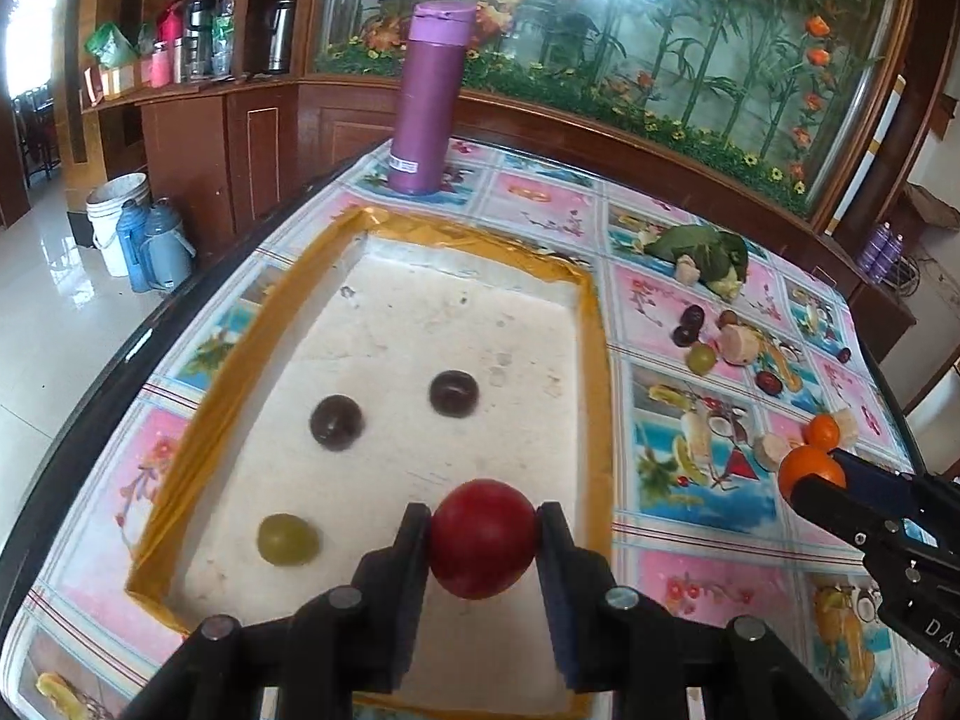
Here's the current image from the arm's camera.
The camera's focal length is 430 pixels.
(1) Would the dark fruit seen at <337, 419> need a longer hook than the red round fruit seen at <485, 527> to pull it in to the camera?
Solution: yes
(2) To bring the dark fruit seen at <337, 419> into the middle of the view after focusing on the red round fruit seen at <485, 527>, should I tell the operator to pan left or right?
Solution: left
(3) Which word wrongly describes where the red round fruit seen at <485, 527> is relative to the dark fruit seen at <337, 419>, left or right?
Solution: left
